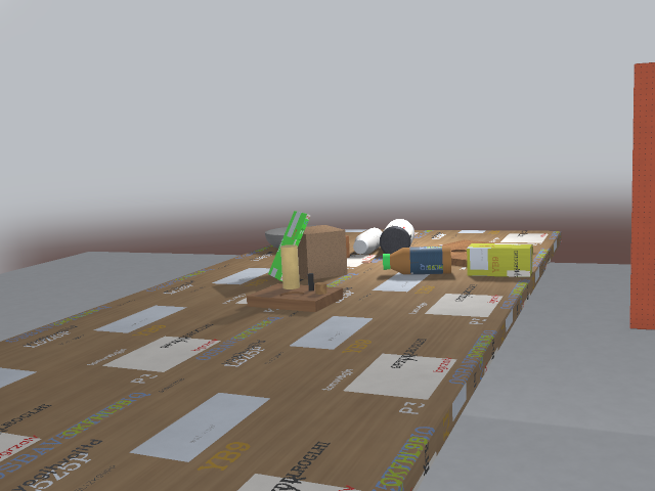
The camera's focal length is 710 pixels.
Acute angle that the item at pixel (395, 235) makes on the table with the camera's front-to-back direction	11°
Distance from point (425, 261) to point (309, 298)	28 cm
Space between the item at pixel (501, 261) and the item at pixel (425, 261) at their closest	3 cm
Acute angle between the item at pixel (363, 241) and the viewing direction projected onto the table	19°
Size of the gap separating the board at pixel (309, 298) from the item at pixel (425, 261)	17 cm
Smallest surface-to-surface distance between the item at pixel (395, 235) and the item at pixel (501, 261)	19 cm
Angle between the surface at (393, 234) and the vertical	1°
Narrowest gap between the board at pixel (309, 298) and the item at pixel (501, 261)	26 cm
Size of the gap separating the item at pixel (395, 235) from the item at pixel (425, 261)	15 cm
